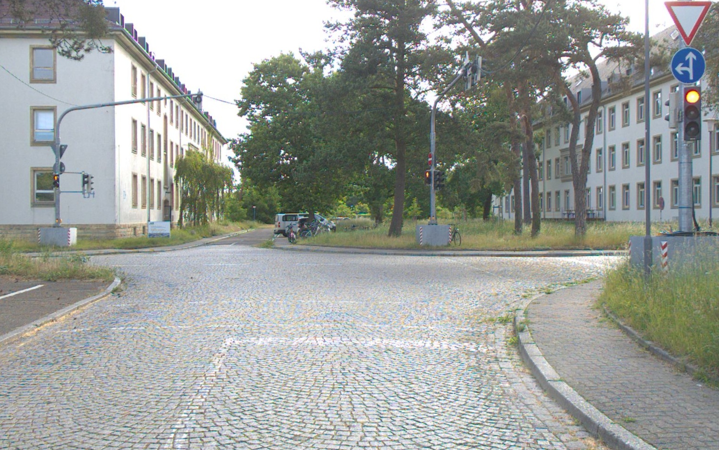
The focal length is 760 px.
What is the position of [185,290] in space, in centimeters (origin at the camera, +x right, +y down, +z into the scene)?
(-371, 131, 1596)

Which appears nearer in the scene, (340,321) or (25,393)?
(25,393)

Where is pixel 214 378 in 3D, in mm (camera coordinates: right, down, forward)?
(-1354, 1367, 7034)

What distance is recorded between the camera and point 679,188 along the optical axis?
193 feet

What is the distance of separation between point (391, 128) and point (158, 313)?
31.8m

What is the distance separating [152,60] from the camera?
52.4 meters

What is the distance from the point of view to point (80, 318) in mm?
12192

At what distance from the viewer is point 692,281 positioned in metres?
9.82

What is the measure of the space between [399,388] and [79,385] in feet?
9.65

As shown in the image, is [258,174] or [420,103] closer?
[420,103]

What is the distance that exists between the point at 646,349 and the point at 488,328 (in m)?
2.78

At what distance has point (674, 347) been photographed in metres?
8.05

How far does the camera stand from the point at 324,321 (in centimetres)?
1120

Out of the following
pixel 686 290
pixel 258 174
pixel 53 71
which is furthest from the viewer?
pixel 258 174

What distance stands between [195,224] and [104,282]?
49.2m

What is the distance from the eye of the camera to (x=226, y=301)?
1361 cm

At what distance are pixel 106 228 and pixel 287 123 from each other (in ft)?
48.6

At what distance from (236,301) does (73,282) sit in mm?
5145

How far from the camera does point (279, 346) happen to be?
8.85 meters

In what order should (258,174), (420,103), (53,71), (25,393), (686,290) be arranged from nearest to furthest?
(25,393) → (686,290) → (420,103) → (53,71) → (258,174)

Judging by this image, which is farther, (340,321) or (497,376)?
(340,321)

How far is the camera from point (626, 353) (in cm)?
820

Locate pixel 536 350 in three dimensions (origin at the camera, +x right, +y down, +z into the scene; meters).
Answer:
(1.98, 1.34, 8.54)
